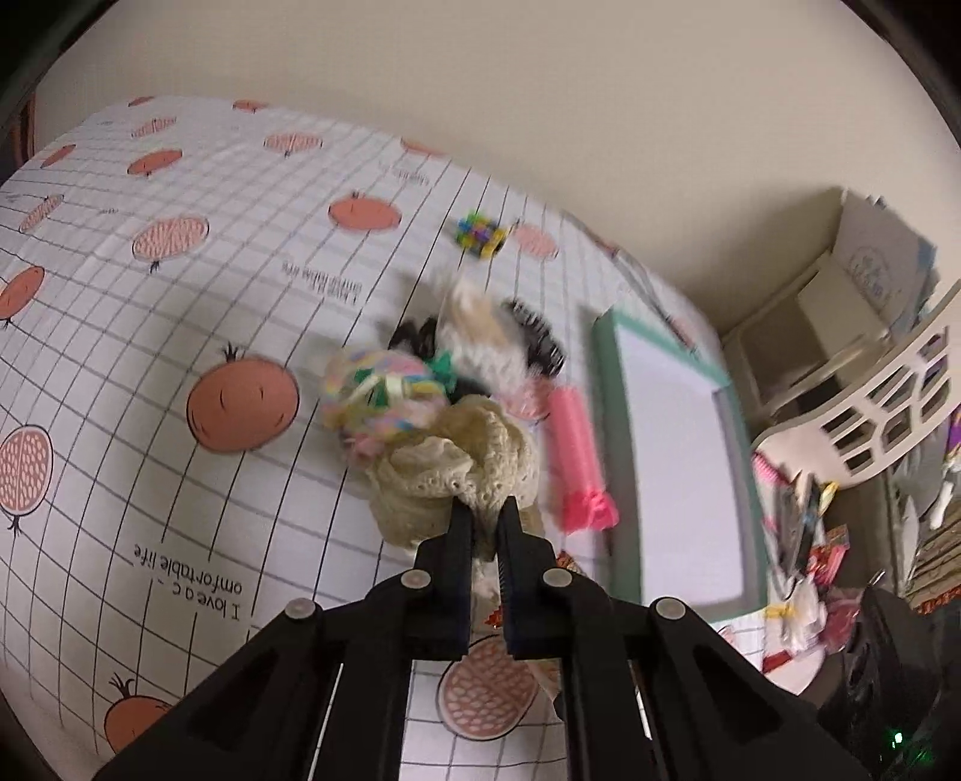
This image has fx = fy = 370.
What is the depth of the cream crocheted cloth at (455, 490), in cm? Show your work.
Real span: about 6.2 cm
Edge pixels: (379, 527), (536, 451)
Apparent span = sqrt((536 - 379)^2 + (527 - 451)^2) = 174 px
Depth = focal length * real span / apparent span = 370 * 6.2 / 174 = 13.2 cm
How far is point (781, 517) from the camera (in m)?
0.422
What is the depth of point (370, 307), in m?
0.251
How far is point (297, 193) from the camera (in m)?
0.275
